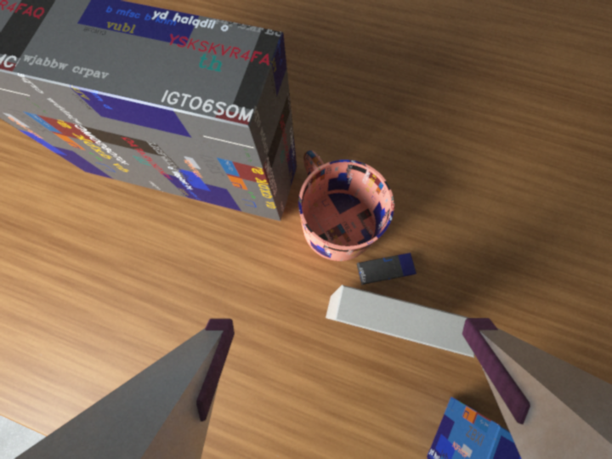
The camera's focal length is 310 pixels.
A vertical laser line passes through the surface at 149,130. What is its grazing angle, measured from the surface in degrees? 0°.
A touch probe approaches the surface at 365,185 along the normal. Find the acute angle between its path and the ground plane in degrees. 2°.
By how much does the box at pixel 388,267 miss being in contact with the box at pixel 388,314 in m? 0.017 m.
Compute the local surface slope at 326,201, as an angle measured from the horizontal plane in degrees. 1°.
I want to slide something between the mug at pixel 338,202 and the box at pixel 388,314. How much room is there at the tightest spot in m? 0.032 m.
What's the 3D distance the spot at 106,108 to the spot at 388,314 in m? 0.197 m.
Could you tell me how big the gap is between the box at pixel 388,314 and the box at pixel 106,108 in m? 0.088 m.
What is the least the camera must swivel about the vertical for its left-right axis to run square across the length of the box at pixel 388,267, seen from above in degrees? 83°.
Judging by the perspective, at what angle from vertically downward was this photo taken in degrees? 15°.
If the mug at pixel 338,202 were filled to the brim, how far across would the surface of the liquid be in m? 0.071 m.
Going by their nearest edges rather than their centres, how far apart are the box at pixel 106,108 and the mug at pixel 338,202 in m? 0.010 m.
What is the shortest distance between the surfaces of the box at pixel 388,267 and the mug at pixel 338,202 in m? 0.006 m.
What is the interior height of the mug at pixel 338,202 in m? 0.062 m.
